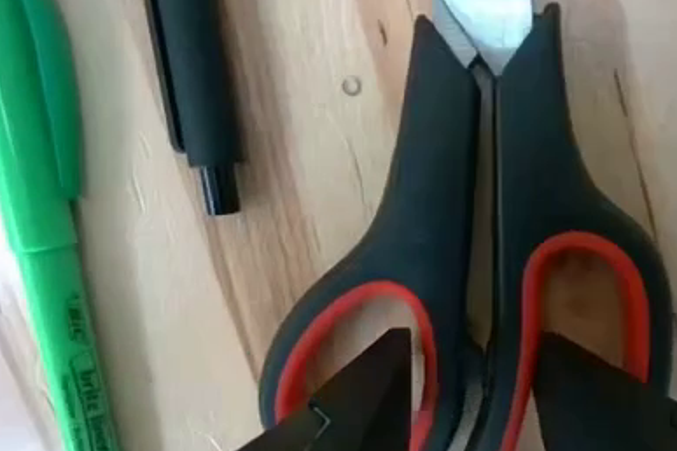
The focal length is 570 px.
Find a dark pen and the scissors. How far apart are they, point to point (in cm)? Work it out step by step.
Dark pen: pixel (191, 76), depth ≈ 9.7 cm
Scissors: pixel (497, 250), depth ≈ 9.5 cm
Offset across the image ≈ 6.0 cm
Depth offset = 9.7 − 9.5 = 0.2 cm
Total distance = √(offset across the image² + depth offset²) = √(6.0² + 0.2²) = 6.0 cm
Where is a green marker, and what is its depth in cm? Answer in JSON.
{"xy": [25, 196], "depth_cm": 10.3}
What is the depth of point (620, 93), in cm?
9.0
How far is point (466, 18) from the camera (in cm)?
9.1
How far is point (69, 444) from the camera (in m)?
0.112
